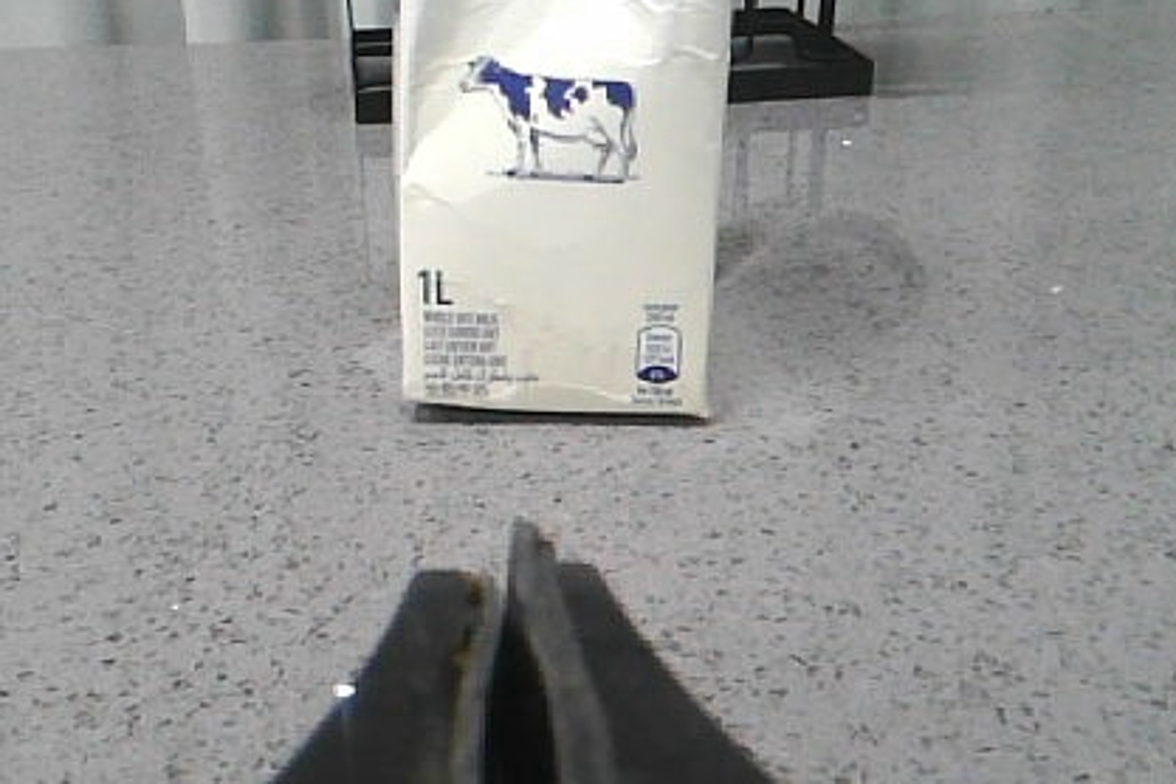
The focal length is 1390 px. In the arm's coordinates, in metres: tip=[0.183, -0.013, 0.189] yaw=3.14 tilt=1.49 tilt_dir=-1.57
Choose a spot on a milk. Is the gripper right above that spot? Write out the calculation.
Milk: pixel (562, 88)
Where the gripper would land: below the image
Gap right in the image ≈ 0.018 m
Gap up in the image ≈ 0.202 m
Image right, in the arm's axes = (cos(yaw), sin(yaw)) = (cos(3.14), sin(3.14)) = (-1.000, 0.002)
Image up, in the arm's axes = (-sin(yaw), cos(yaw)) = (-0.002, -1.000)
Move = gap right × image right + gap up × image up = 0.018 × (-1.000, 0.002) + 0.202 × (-0.002, -1.000) = (-0.018, -0.202) m
Target = tip + move = (0.183, -0.013) + (-0.018, -0.202) = (0.165, -0.215) m
Length of the move = √((-0.018)² + (-0.202)²) = 0.203 m
Lined up (within 0.02 m)? 0.203 ≥ 0.02, so no
